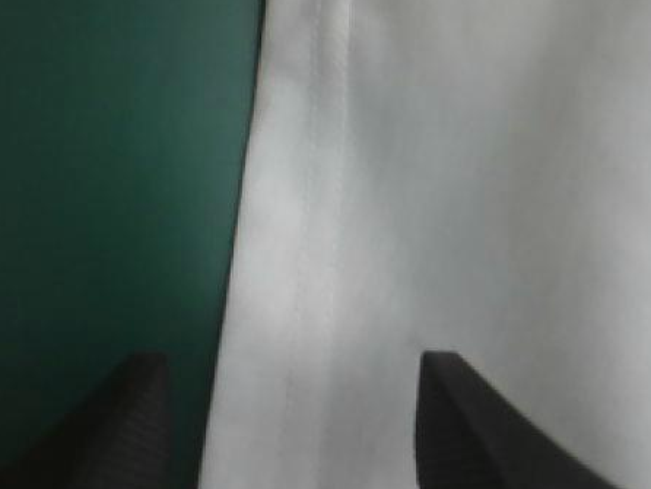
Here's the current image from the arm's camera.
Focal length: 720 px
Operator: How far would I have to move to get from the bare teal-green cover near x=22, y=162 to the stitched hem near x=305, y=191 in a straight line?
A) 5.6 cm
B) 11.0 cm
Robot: A)
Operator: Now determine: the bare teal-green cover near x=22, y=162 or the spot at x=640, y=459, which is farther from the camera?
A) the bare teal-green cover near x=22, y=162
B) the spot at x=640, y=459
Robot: B)
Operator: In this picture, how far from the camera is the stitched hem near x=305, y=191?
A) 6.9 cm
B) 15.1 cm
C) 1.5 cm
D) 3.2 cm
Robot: B)
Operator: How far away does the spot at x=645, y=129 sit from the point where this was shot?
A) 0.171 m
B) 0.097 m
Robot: A)
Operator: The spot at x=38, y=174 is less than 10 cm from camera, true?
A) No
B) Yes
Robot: A)
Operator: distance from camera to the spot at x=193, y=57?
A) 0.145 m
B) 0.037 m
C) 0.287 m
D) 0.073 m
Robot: A)
